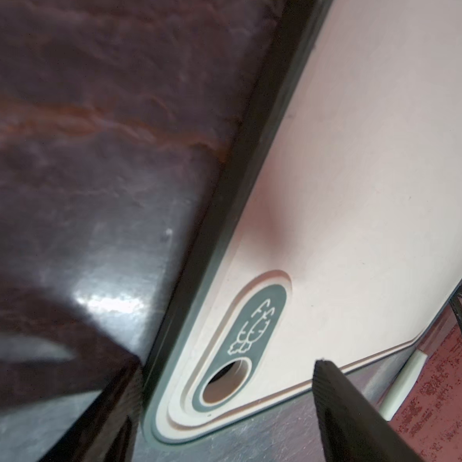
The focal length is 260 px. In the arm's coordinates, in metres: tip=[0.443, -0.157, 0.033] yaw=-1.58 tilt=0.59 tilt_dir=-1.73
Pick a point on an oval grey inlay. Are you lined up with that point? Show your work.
Oval grey inlay: pixel (240, 343)
Where the gripper would land: (212, 348)
Gap right in the picture ≈ 0.014 m
Gap up in the picture ≈ -0.008 m
Picture right, in the arm's axes = (cos(yaw), sin(yaw)) = (cos(-1.58), sin(-1.58)) = (-0.009, -1.000)
Picture up, in the arm's axes = (-sin(yaw), cos(yaw)) = (1.000, -0.009)
Move = gap right · picture right + gap up · picture up = 0.014 · (-0.009, -1.000) + (-0.008) · (1.000, -0.009) = (-0.008, -0.014) m
Target = tip + move = (0.443, -0.157) + (-0.008, -0.014) = (0.435, -0.171) m
Length of the move = √((-0.008)² + (-0.014)²) = 0.016 m
Lined up (within 0.02 m)? 0.016 < 0.02, so yes
